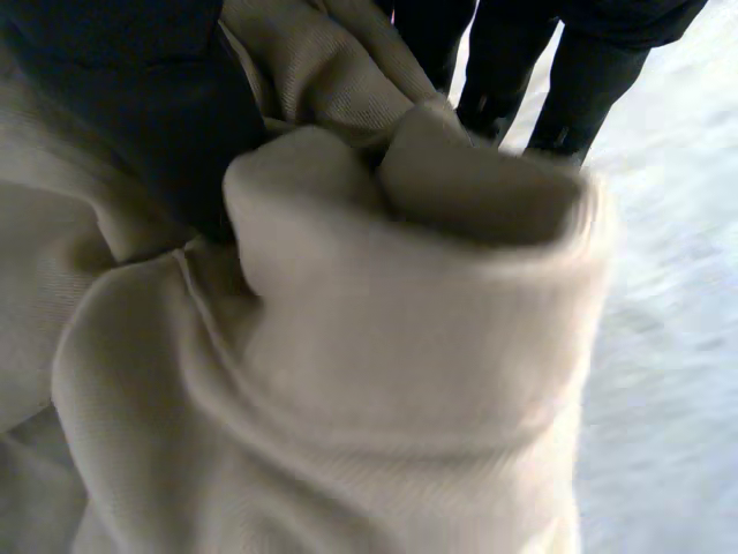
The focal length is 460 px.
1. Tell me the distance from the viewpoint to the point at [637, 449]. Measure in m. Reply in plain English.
In camera coordinates, the point at [637, 449] has a depth of 0.491 metres.
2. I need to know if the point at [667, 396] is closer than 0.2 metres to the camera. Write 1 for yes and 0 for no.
0
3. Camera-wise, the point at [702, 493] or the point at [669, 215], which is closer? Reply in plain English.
Between the point at [702, 493] and the point at [669, 215], the one more in the foreground is the point at [702, 493].
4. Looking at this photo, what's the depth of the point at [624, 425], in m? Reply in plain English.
The depth at the point at [624, 425] is 0.502 metres.
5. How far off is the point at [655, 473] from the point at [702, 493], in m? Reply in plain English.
The point at [702, 493] and the point at [655, 473] are 0.045 metres apart.
